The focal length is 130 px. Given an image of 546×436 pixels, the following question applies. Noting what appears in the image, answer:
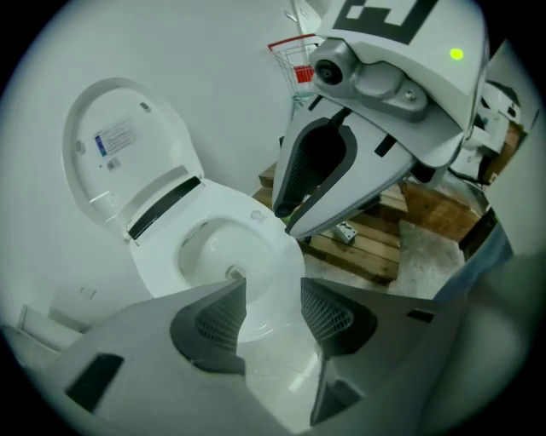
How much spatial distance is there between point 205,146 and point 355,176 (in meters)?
0.713

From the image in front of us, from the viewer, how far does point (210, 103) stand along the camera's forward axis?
49.0 centimetres

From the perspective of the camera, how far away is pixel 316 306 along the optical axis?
0.206 feet

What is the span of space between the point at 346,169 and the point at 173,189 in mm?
485

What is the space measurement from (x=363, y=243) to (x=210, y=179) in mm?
869

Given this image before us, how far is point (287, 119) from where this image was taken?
102.3cm

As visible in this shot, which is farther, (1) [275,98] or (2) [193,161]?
(1) [275,98]

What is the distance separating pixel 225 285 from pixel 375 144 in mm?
123

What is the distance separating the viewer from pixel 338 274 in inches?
22.31

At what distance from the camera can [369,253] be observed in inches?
20.56

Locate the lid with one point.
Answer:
(129,140)

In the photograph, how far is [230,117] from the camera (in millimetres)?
614

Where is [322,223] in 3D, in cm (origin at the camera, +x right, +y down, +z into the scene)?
(3.9, 0.6, 9.8)

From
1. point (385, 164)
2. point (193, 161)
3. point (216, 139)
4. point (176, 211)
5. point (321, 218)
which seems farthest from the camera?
point (216, 139)

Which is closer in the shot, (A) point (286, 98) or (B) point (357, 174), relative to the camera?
(B) point (357, 174)

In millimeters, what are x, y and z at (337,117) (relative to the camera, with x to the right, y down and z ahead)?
(55, -86, 89)

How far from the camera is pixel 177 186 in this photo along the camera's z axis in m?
0.379

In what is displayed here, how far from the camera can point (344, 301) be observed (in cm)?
4.6
